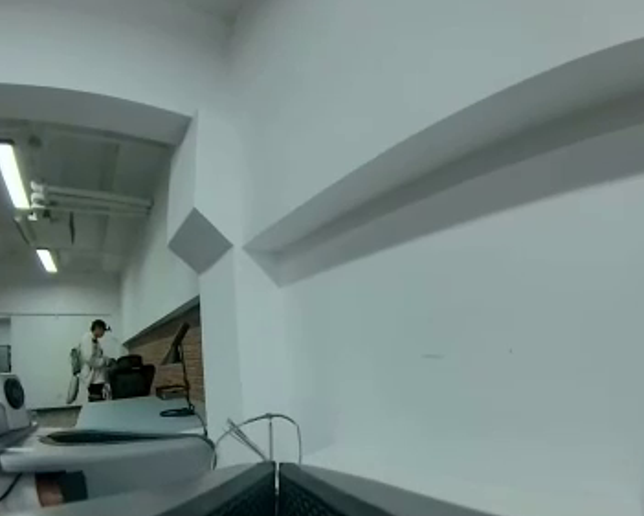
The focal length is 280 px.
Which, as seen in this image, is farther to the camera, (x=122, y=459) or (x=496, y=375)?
(x=496, y=375)

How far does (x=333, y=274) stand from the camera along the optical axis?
89.5cm

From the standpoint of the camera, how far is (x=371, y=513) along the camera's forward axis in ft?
0.173

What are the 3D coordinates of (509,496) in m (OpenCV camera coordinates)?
(0.413, 0.455, 0.386)

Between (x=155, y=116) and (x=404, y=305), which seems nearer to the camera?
(x=404, y=305)

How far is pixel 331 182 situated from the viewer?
72.3 centimetres

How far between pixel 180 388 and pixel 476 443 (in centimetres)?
201.5

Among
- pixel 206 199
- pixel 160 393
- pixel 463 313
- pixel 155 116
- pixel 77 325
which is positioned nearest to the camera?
pixel 463 313

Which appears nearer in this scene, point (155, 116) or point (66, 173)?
point (155, 116)

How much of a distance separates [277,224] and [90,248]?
516.1cm

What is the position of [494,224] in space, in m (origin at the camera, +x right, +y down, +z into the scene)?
(0.368, -0.084, 0.572)

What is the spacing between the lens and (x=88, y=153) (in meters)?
2.453

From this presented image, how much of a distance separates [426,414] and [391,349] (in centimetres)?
18.5

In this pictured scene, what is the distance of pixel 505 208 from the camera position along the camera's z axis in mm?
560

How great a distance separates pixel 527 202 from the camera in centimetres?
52.9

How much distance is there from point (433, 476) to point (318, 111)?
1025mm

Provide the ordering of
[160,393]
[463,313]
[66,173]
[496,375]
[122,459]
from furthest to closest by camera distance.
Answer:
[66,173], [160,393], [463,313], [496,375], [122,459]

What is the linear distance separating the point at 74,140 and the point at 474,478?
148.29 inches

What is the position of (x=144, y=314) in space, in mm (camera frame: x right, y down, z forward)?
(-2051, 573, 2772)

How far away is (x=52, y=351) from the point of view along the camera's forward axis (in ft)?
12.473

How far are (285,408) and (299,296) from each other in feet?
1.419

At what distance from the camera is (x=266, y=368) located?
940 millimetres

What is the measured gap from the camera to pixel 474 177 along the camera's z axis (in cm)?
62.0
